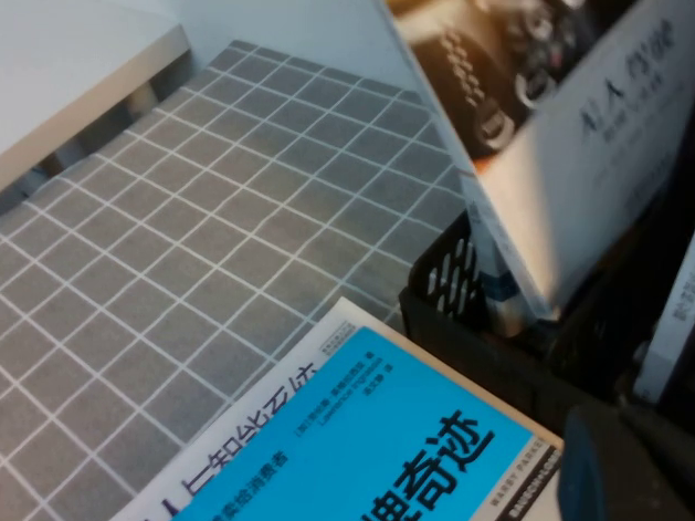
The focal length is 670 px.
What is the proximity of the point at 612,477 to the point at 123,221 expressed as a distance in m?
0.554

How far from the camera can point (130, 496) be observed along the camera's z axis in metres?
0.410

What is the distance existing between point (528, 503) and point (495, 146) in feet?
0.520

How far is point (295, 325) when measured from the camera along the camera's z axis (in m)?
0.479

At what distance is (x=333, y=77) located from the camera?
26.92 inches

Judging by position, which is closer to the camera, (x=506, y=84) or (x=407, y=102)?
(x=506, y=84)

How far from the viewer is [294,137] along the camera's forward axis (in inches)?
24.79

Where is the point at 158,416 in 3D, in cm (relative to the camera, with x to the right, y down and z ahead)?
(-12.6, 10.4, 44.7)

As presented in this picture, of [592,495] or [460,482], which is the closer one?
[592,495]

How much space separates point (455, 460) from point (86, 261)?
37.5 centimetres

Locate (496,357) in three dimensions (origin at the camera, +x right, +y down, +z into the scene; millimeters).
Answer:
(74, 49, 334)

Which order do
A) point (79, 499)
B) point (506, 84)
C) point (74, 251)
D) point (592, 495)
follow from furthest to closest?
point (74, 251), point (79, 499), point (506, 84), point (592, 495)

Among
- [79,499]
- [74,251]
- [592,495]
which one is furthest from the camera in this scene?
[74,251]

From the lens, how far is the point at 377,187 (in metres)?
0.566

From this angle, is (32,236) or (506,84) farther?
(32,236)

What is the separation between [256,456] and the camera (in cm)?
33.6

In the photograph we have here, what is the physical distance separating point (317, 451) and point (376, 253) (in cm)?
21.2

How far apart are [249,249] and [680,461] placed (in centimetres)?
46.6

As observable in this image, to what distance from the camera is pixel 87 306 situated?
52.7 centimetres

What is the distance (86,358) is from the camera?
49.1 cm

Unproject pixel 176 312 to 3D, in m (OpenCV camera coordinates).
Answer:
(-0.130, 0.039, 0.508)

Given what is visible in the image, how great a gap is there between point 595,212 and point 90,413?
0.348m

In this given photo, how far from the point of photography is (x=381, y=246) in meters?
0.519
